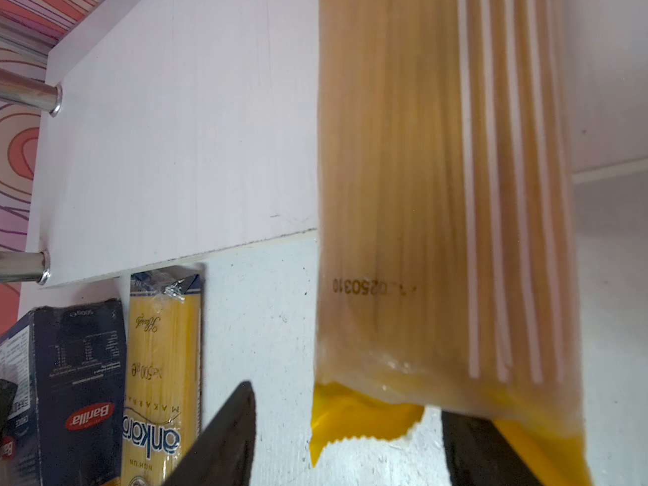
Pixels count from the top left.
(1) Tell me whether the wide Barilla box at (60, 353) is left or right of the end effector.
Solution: left
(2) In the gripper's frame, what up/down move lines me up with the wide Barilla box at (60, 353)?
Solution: 156 millimetres down
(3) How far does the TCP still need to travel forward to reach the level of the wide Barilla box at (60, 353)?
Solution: 151 millimetres
